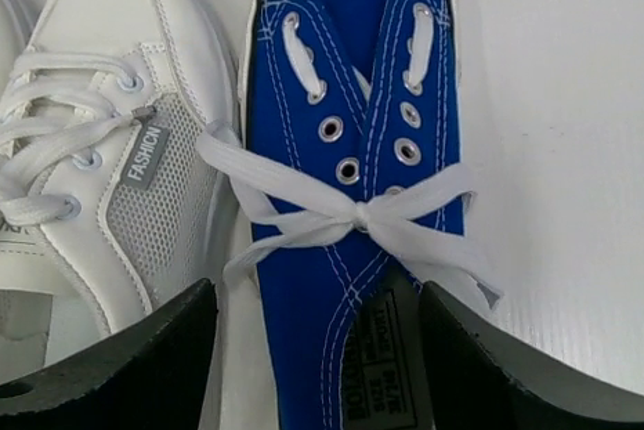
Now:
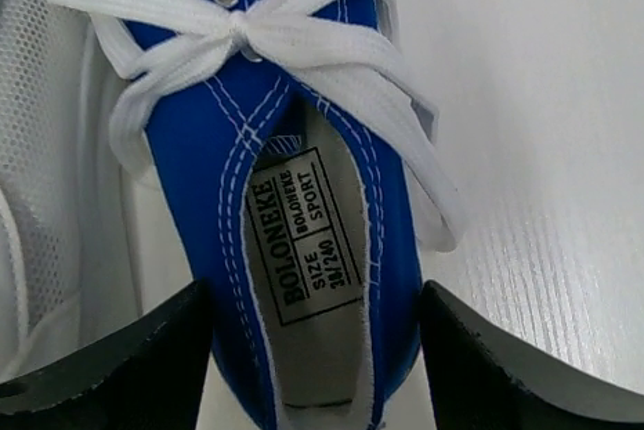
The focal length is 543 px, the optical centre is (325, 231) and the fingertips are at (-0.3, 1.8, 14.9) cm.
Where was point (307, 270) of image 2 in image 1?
[371, 393]
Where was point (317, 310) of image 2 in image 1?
[375, 429]
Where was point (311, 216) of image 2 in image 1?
[380, 347]
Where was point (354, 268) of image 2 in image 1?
[410, 399]
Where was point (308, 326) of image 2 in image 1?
out of view
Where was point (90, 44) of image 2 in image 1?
[221, 177]
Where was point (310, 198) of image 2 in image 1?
[381, 331]
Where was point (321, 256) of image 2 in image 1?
[384, 383]
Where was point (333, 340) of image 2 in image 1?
out of view
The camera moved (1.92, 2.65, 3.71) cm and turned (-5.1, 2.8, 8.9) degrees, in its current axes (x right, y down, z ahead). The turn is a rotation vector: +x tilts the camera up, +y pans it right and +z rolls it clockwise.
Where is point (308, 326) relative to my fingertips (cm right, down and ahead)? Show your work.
In image 1: out of view, so can't triangulate
Depth by eye ~ 14.5 cm
Right of the camera = (x - centre x) * depth / focal length = (308 - 325) * 14.5 / 543 = -0.5 cm
Down from the camera = (y - centre y) * depth / focal length = (326 - 231) * 14.5 / 543 = 2.5 cm
From the fingertips = (right, down, depth) - fingertips = (-0.5, 2.5, 14.5) - (-0.3, 1.8, 14.9) = (-0.2, 0.7, -0.4) cm
Would the fingertips close on that exact spot? yes
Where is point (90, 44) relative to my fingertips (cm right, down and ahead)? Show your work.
In image 1: (221, 177)
Lens distortion: small
Without the rotation = (221, 177) rotated by (5.1, -2.8, -8.9) degrees = (181, 146)
Disparity in y = 146 - 44 = 102 px
Pixels from centre = 146 - 231 = -85 px
Depth = (focal length * move down - pixels from centre * move ahead) / disparity = (543 * 2.65 - (-85) * 3.71) / 102 = (1438.95 - (-315.35)) / 102 = 1754.3 / 102 = 17.2 cm
Right of the camera = (x - centre x) * depth / focal length = (90 - 325) * 17.2 / 543 = -7.4 cm
Down from the camera = (y - centre y) * depth / focal length = (44 - 231) * 17.2 / 543 = -5.9 cm
From the fingertips = (right, down, depth) - fingertips = (-7.4, -5.9, 17.2) - (-0.3, 1.8, 14.9) = (-7.1, -7.7, 2.3) cm
Would the fingertips close on that exact spot? no
